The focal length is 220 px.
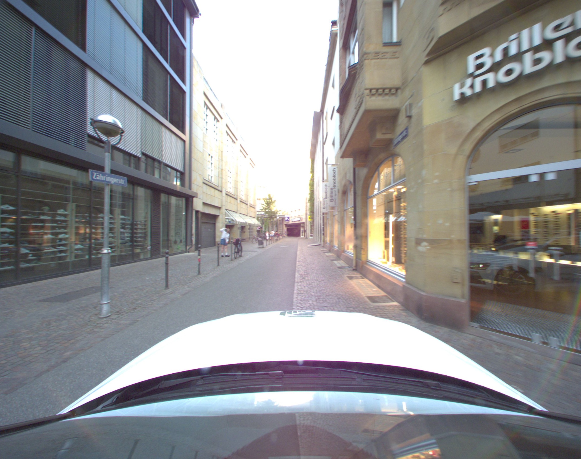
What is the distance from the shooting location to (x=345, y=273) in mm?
7438

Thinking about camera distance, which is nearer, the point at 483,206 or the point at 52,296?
the point at 52,296

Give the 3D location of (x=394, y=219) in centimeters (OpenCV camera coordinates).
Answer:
(270, -23, 589)

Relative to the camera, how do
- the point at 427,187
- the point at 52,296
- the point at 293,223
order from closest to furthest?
the point at 427,187 → the point at 52,296 → the point at 293,223

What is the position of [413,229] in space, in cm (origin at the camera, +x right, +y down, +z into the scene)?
(213, 2, 390)

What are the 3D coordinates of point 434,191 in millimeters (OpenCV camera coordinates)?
(2251, -581, 3492)

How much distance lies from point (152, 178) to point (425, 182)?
1148 cm

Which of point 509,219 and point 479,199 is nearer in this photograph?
point 509,219

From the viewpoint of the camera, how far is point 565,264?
2595 mm

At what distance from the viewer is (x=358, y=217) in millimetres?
7734

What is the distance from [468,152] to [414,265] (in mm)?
1947

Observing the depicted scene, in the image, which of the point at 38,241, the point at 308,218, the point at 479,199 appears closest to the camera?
the point at 38,241

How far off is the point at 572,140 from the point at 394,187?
10.0 ft

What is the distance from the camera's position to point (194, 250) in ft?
52.4

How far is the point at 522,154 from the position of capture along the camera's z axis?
4.71 meters

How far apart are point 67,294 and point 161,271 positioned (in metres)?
3.06

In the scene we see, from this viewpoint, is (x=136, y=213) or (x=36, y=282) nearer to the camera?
(x=36, y=282)

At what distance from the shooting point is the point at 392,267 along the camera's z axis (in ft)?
17.8

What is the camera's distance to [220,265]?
32.2 feet

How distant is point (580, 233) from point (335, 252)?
10809 mm

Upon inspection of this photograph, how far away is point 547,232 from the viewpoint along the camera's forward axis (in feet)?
23.5

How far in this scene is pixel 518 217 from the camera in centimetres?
791

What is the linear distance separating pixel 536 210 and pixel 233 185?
24727mm
